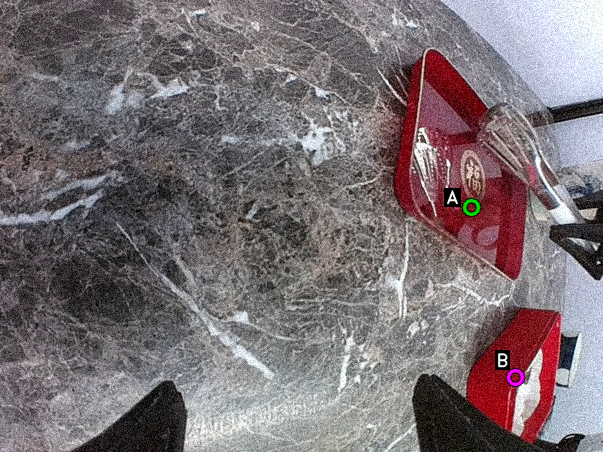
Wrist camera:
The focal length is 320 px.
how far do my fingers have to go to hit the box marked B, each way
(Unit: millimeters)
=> 216mm right; 148mm down; 102mm forward
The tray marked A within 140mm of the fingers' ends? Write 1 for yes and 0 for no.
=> 0
